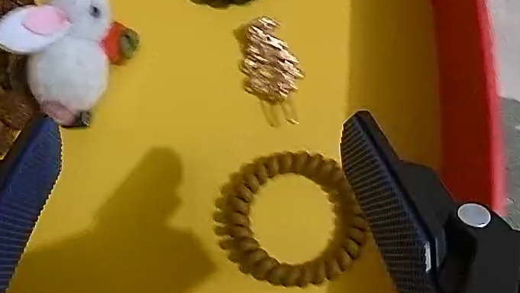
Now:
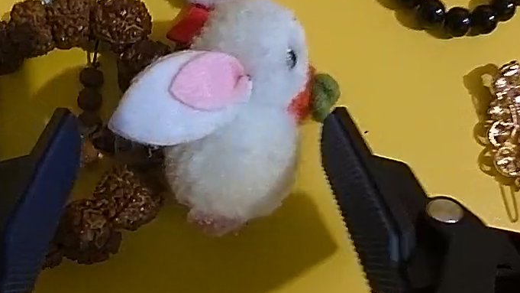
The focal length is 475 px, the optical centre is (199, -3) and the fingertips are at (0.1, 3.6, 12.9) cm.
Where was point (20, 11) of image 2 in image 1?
out of view
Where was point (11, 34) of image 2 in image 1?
out of view
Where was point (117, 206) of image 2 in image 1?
[9, 114]
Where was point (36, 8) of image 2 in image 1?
out of view
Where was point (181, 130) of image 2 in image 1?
[28, 44]
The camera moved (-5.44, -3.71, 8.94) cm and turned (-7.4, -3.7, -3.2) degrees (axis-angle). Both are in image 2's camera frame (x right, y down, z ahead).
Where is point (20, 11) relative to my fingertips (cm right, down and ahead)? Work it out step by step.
Match in image 1: out of view, so can't triangulate
Depth ≈ 16.0 cm
Right of the camera ≈ -6.4 cm
Down from the camera ≈ 0.5 cm
From the fingertips = (right, down, depth) - fingertips = (-6.4, 0.5, 16.0) - (0.1, 3.6, 12.9) = (-6.5, -3.1, 3.1) cm
If I closed now, would that point be between the fingertips? no
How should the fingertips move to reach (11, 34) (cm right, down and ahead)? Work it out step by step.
Match in image 1: out of view, so can't triangulate
Depth ≈ 16.0 cm
Right of the camera ≈ -6.7 cm
Down from the camera ≈ 1.3 cm
From the fingertips = (right, down, depth) - fingertips = (-6.7, 1.3, 16.0) - (0.1, 3.6, 12.9) = (-6.8, -2.3, 3.1) cm
If I closed now, would that point be between the fingertips? no
